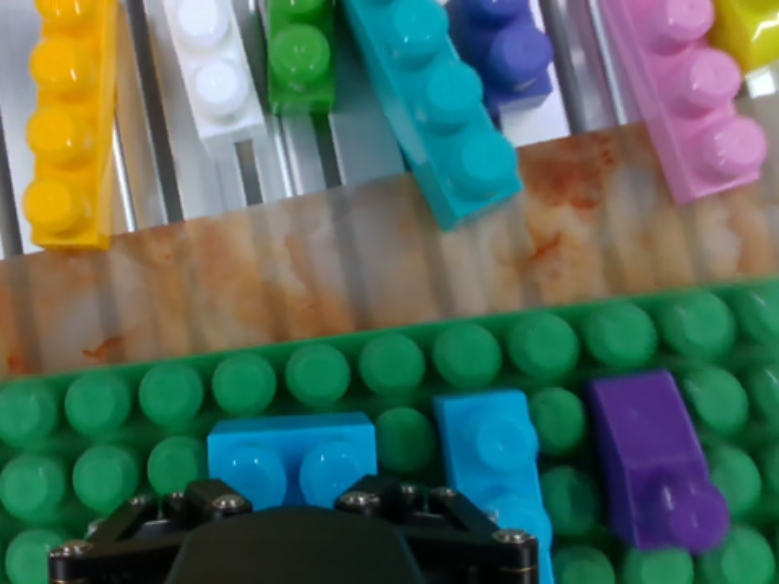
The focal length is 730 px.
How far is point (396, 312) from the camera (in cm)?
35.2
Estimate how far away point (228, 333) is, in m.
0.355
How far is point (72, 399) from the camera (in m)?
0.290
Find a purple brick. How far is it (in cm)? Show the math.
Position in the image: (651, 455)
Edges: (643, 373), (674, 546)
Size in pixels = sqrt((674 - 643)^2 + (546 - 373)^2) = 176 px
Actual size: about 6.2 cm
Distance = focal length * actual size / size in pixels = 730 * 6.2 / 176 = 25.7 cm
